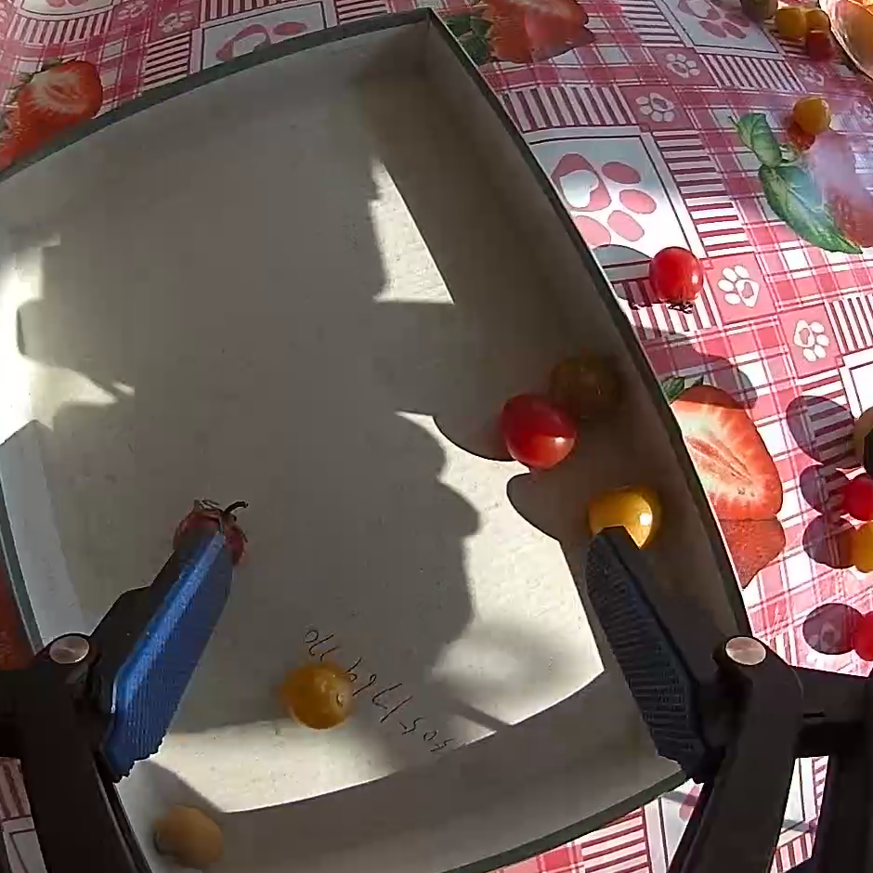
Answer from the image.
With the yellow tomato seen at <631, 508> as the goal, is the required motion of the tray seen at <286, 281> to the left or to the right in the image?
right
What horizontal direction, left or right, takes the red cherry tomato seen at <539, 433> to the tray seen at <286, 281> in this picture?
left
The tray seen at <286, 281> won't move. To reach it, does the red cherry tomato seen at <539, 433> go up or down in the image?
up
Can you confirm whether the red cherry tomato seen at <539, 433> is wider than 1 cm? Answer yes or no.
yes
